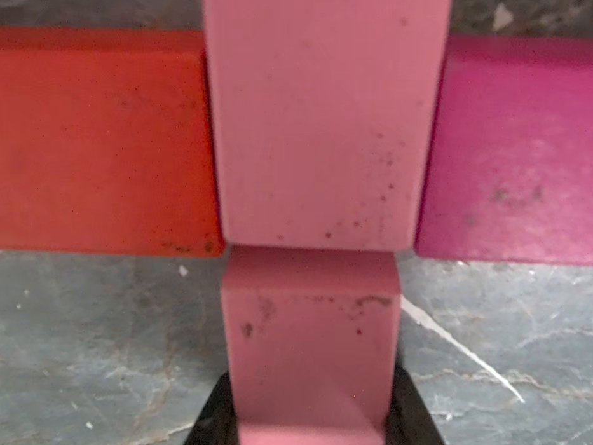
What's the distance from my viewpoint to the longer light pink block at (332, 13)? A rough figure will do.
46 mm
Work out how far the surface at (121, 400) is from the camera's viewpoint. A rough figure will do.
110 mm
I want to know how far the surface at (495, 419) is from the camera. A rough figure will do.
104 mm
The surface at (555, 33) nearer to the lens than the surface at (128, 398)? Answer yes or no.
yes
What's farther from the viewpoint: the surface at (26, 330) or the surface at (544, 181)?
the surface at (26, 330)
